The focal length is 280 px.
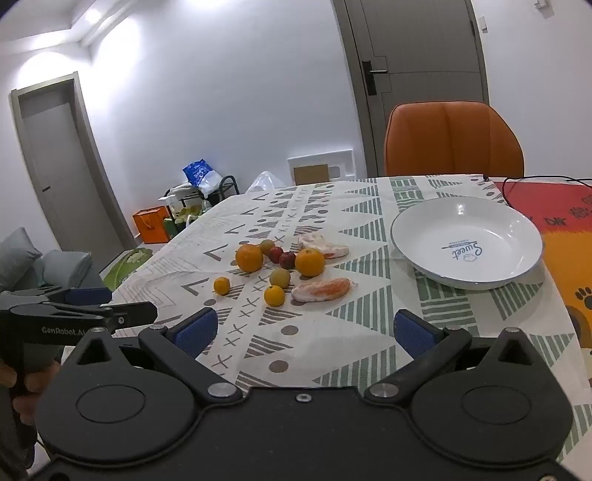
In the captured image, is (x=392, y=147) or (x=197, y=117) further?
(x=197, y=117)

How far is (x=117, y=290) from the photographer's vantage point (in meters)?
0.425

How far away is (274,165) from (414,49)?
1.266 meters

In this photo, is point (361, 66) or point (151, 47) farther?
point (151, 47)

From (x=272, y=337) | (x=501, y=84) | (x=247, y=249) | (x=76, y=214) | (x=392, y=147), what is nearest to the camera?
(x=272, y=337)

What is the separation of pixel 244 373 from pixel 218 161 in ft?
6.668

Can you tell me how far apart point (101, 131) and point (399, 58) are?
2.716 meters

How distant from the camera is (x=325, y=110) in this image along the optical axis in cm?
164.0

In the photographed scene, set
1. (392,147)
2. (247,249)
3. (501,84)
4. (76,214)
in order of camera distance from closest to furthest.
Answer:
(247,249), (392,147), (501,84), (76,214)

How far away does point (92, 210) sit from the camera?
2150 millimetres

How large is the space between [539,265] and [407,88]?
156.8cm

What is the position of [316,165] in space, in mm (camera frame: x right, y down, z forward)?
(82, -534, 1813)

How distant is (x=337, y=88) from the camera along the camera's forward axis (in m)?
1.539

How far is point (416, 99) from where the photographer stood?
1.437 m

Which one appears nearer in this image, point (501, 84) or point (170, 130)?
point (501, 84)

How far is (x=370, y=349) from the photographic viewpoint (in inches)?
9.41

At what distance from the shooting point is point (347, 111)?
1604mm

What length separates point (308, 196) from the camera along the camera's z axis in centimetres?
59.9

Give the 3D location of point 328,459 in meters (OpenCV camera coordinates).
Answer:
(0.004, 0.037, 0.037)

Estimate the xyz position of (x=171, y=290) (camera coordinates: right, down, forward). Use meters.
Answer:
(-0.208, 0.072, 0.394)

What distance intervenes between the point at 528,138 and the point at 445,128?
2.236 ft

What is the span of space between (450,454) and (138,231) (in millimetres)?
3019

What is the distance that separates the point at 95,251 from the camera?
2.173 meters
